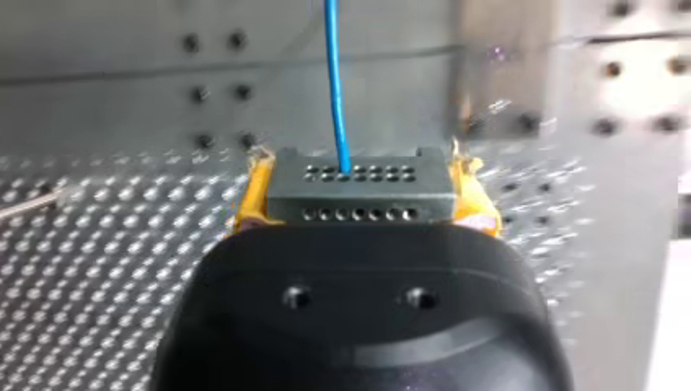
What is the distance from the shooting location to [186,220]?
0.347 m

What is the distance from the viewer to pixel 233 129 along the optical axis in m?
0.319

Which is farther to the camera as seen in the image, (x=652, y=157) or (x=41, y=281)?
(x=41, y=281)

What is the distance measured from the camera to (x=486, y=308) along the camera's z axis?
7.0 cm

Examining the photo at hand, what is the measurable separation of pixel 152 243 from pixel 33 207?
82 mm

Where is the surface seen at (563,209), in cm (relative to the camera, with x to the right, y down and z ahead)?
(13.0, 0.5, 29.1)

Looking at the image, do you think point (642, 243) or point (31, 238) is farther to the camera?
point (31, 238)

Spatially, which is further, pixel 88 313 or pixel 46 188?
pixel 88 313

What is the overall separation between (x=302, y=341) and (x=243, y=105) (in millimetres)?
266

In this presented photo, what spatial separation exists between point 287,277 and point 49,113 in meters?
0.342

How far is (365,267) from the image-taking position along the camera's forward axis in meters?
0.078

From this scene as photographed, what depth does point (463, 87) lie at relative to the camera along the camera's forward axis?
280 millimetres

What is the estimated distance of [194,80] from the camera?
31.5cm

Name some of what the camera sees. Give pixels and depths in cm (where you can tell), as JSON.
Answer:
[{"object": "grey connector", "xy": [359, 194], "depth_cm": 10.9}, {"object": "blue cable", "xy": [336, 80]}]

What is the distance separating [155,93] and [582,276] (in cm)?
29.6

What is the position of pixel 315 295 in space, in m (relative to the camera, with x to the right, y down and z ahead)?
(-0.004, 0.014, 0.073)

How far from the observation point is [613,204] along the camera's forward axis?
0.932 ft

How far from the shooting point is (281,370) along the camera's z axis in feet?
0.210
